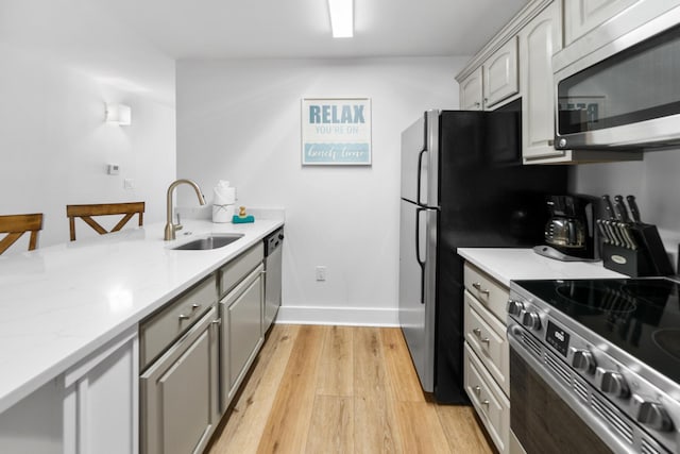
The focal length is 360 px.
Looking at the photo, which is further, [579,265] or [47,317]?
[579,265]

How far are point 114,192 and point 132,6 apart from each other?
2115 mm

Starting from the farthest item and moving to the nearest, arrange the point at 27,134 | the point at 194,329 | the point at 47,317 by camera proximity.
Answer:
the point at 27,134
the point at 194,329
the point at 47,317

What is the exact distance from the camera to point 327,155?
10.3 ft

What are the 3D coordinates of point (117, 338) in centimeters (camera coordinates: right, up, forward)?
(-55, -28, 89)

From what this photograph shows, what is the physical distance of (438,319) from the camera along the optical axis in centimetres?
201

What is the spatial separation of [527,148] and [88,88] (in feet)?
12.4

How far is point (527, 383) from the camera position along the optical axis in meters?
1.21

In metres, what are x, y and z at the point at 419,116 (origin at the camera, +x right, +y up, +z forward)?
(0.67, 0.94, 3.08)

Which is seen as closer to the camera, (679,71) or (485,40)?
(679,71)

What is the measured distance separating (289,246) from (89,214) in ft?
4.91

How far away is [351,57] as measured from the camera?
311 centimetres

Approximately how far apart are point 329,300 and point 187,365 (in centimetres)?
200

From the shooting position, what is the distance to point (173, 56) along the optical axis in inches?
124

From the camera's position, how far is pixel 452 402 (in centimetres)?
203

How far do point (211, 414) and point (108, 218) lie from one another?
3.06 m

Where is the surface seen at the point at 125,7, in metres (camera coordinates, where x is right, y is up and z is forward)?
(-1.40, 1.44, 2.37)

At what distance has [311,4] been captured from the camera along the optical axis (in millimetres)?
2291

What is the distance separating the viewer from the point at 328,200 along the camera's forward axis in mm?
3193

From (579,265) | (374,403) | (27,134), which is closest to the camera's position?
(579,265)

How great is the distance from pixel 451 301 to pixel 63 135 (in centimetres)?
339

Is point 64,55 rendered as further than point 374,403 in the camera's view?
Yes

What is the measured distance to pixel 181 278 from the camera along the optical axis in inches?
49.1
